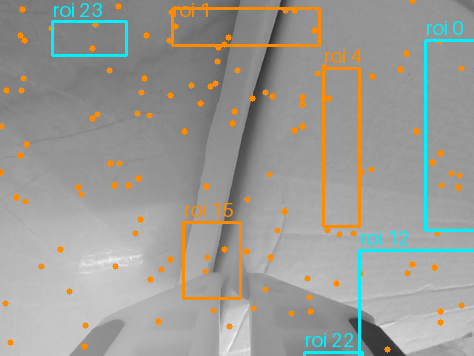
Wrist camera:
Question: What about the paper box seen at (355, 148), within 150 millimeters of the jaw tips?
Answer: Yes.

